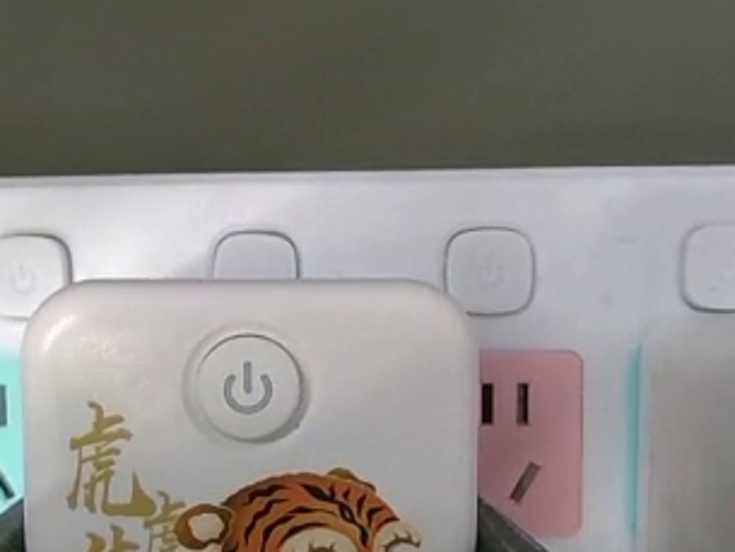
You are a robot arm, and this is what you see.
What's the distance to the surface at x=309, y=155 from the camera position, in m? ~0.201 m
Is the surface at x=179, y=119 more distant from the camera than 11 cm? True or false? True
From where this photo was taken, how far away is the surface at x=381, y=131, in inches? ~7.9 in
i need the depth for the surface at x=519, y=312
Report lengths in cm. ~16.6 cm
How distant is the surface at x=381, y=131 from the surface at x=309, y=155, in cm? ~1.6 cm
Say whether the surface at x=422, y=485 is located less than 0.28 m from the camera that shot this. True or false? True
